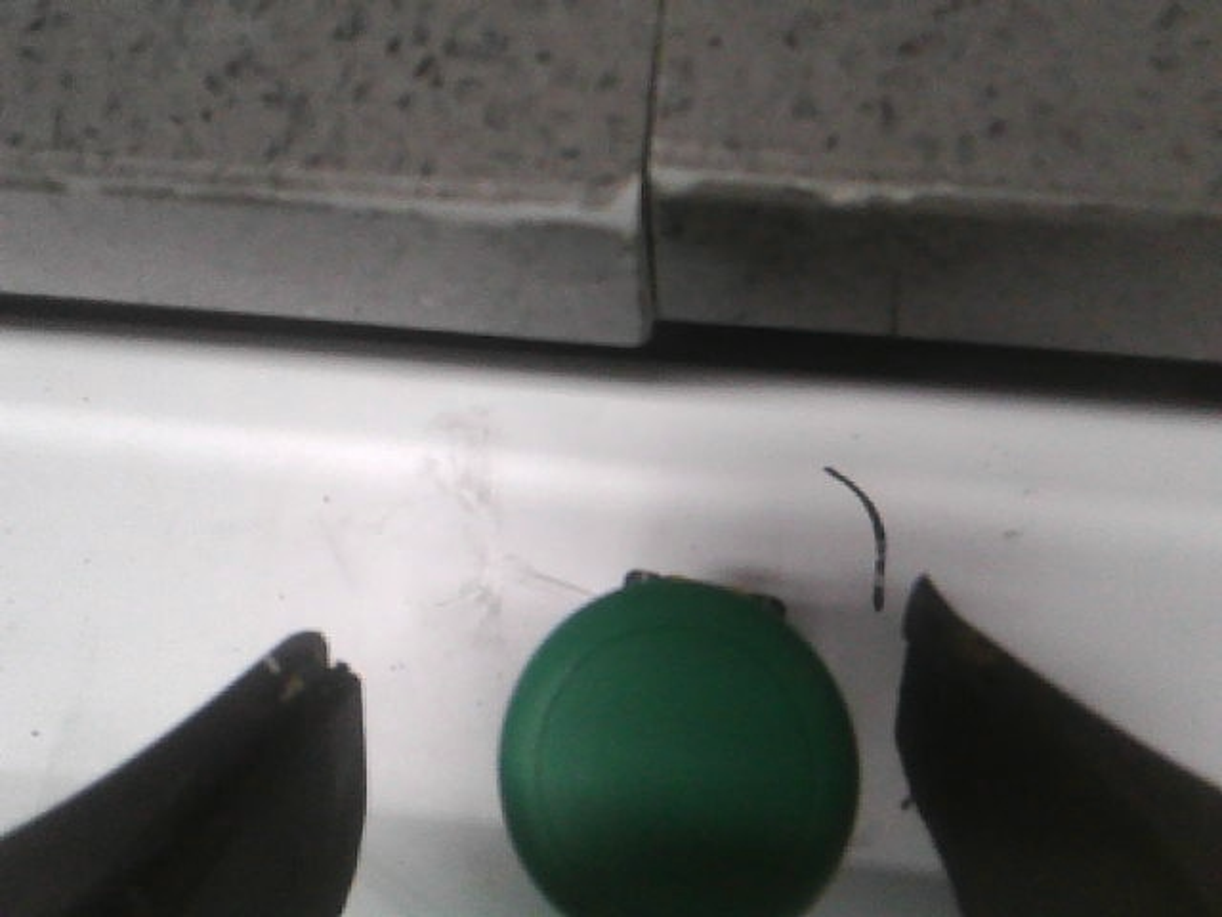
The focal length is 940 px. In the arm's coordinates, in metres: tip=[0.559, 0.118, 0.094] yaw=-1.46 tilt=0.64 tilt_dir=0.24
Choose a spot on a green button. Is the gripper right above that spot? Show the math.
Green button: pixel (680, 749)
Going straight down, the gripper lands at: (629, 694)
Offset right in the image ≈ 0.006 m
Offset up in the image ≈ -0.006 m
Image right, in the arm's axes = (cos(yaw), sin(yaw)) = (cos(-1.46), sin(-1.46)) = (0.111, -0.994)
Image up, in the arm's axes = (-sin(yaw), cos(yaw)) = (0.994, 0.111)
Move = offset right × image right + offset up × image up = 0.006 × (0.111, -0.994) + (-0.006) × (0.994, 0.111) = (-0.005, -0.007) m
Goal = tip + move = (0.559, 0.118) + (-0.005, -0.007) = (0.554, 0.111) m
Length of the move = √((-0.005)² + (-0.007)²) = 0.009 m
Lined up (within 0.02 m)? 0.009 < 0.02, so yes
